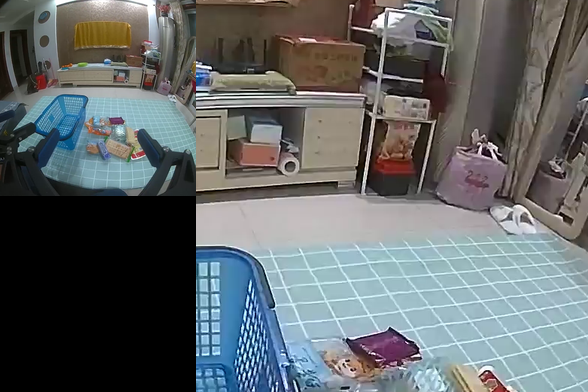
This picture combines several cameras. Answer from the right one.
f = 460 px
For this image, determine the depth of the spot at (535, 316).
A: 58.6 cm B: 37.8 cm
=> A
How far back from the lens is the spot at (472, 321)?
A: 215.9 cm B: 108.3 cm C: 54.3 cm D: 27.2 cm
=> C
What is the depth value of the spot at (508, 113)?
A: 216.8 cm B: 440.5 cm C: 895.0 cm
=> A
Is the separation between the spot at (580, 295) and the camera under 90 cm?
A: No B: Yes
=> B
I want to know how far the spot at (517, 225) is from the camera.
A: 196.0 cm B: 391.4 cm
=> A
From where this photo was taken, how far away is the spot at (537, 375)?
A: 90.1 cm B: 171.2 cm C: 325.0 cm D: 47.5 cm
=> D
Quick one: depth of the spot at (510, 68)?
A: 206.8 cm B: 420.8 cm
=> A
